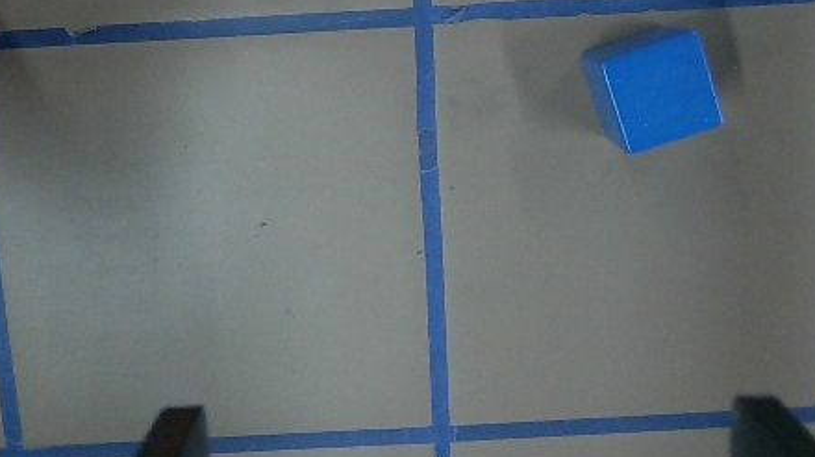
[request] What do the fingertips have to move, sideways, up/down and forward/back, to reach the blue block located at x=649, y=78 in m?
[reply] right 0.107 m, up 0.050 m, forward 0.259 m
